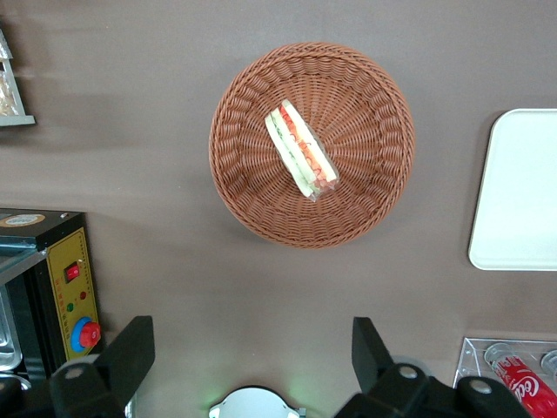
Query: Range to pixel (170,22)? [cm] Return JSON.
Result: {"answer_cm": 48.3}
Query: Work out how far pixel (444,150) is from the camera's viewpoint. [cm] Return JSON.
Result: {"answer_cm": 52.6}
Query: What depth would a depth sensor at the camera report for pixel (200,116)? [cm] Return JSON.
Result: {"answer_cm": 52.5}
